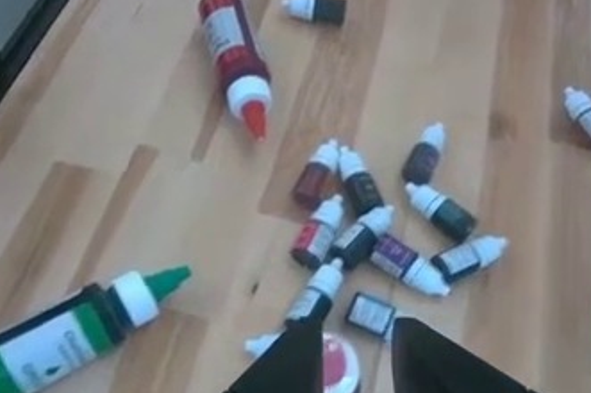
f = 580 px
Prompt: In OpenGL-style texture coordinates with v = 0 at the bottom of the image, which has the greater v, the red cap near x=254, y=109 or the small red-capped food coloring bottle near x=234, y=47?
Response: the small red-capped food coloring bottle

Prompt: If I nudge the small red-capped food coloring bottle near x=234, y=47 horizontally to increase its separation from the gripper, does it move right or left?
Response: left

